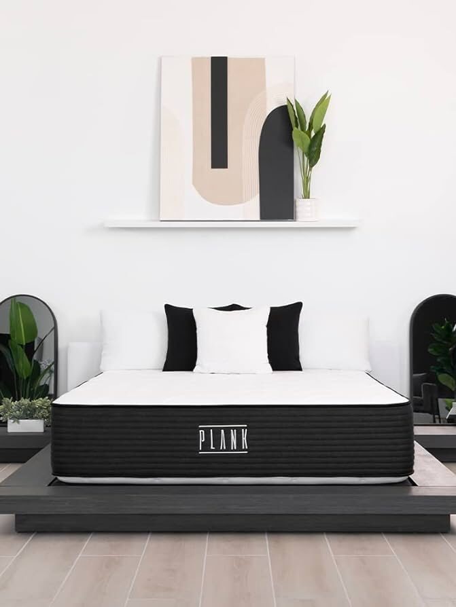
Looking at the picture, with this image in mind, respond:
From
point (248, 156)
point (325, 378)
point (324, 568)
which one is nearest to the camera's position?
point (324, 568)

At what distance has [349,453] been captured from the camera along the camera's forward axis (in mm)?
3004

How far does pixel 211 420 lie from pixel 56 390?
1911mm

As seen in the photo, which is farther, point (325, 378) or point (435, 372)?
point (435, 372)

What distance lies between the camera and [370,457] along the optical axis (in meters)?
3.00

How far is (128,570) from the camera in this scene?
2580mm

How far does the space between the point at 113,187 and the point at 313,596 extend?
2969 mm

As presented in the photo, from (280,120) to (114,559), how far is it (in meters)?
2.86

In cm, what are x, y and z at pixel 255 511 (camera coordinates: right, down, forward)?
(10, 78, 291)

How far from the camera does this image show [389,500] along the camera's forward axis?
9.48 ft

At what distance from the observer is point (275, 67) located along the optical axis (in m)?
4.62

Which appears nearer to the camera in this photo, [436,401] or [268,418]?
[268,418]

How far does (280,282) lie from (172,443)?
1.89m

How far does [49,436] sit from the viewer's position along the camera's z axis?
4.19 m

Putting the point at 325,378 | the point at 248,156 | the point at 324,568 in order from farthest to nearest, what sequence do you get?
the point at 248,156
the point at 325,378
the point at 324,568

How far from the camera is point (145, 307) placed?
15.4 feet

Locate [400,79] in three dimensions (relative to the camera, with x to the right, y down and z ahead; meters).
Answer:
(1.04, -1.36, 4.67)

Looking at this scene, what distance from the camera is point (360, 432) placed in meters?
3.02

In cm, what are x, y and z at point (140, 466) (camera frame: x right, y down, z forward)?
(-34, 63, 300)

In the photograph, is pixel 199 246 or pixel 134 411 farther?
pixel 199 246

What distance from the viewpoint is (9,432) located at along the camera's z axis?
4.30 metres

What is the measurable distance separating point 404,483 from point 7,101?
3243mm

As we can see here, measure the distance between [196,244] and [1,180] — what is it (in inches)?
49.1
